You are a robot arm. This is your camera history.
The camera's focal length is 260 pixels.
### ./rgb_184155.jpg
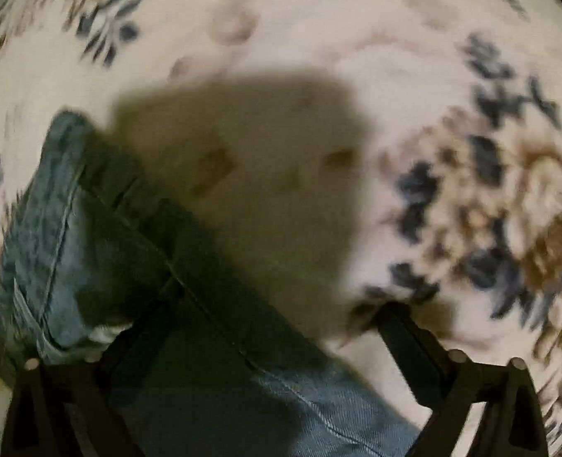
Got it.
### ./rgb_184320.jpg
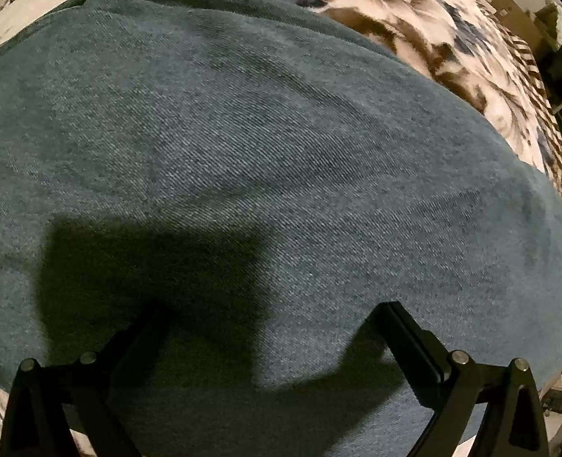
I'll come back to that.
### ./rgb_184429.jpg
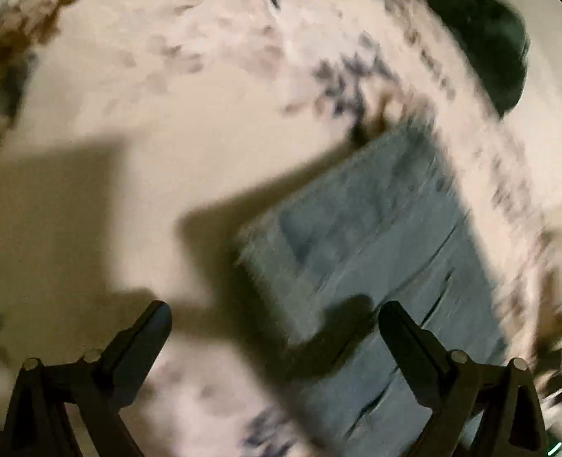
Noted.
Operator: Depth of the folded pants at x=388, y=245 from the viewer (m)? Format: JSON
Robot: {"value_m": 0.138}
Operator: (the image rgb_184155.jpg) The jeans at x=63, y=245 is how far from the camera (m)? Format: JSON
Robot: {"value_m": 0.090}
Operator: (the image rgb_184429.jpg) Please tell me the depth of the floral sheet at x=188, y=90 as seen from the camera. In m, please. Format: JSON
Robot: {"value_m": 0.121}
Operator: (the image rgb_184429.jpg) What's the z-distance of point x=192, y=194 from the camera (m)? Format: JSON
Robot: {"value_m": 0.115}
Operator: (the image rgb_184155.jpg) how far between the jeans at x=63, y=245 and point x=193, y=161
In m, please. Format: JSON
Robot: {"value_m": 0.078}
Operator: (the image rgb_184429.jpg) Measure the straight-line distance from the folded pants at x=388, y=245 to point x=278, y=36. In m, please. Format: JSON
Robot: {"value_m": 0.166}
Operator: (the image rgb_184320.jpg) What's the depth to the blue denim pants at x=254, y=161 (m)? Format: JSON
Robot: {"value_m": 0.093}
